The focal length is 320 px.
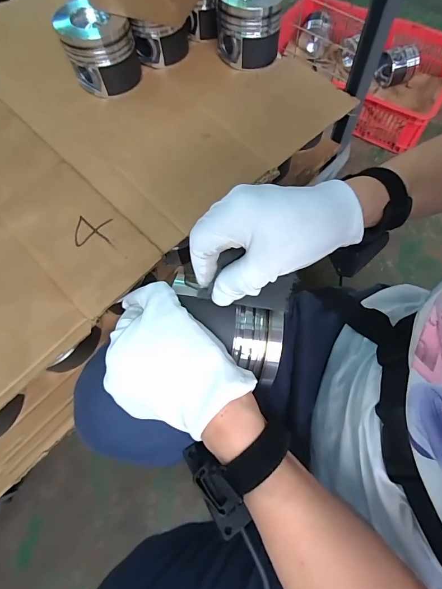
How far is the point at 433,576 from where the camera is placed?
0.252 metres

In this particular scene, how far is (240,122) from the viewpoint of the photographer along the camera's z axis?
20.40 inches

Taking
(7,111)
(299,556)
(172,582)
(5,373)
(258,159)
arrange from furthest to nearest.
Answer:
(7,111) → (258,159) → (5,373) → (172,582) → (299,556)

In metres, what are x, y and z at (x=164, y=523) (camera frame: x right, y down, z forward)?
(-0.108, 0.450, 0.694)

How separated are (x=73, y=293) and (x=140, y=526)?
0.527m

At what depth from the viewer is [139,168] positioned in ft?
1.598

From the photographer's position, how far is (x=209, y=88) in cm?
54.0

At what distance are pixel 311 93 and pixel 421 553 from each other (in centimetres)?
63.2

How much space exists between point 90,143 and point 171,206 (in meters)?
0.185

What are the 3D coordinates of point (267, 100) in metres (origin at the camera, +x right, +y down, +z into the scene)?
(0.081, -0.336, 0.529)

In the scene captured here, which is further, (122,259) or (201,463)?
(122,259)

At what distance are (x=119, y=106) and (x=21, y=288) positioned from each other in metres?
0.340

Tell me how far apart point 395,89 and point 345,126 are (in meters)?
0.705

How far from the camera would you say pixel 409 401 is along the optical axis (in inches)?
9.59

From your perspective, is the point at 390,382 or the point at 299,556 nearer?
the point at 299,556

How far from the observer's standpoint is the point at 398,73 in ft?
3.431

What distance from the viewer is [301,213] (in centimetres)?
23.1

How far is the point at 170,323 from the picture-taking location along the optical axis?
0.234 meters

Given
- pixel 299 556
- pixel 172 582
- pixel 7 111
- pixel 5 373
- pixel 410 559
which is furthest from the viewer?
pixel 7 111

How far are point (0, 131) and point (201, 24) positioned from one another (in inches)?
15.85

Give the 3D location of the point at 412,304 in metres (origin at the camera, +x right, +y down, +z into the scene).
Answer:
(0.229, 0.010, 0.375)

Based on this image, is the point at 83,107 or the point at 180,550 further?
the point at 83,107

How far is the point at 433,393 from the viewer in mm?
236
